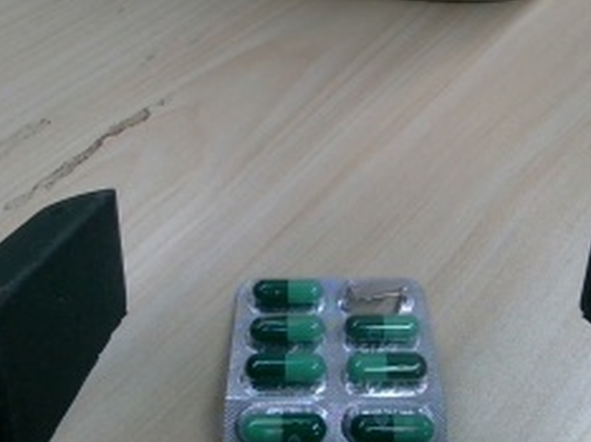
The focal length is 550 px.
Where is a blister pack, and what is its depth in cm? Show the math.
Location: (334, 400)
Opposite edges: (228, 380), (438, 380)
Apparent size = 438 - 228 = 210 px
Real size: about 5.7 cm
Distance from the camera = focal length * real size / apparent size = 550 * 5.7 / 210 = 14.9 cm
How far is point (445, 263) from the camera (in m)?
0.179
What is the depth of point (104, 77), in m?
0.218
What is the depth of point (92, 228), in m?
0.088
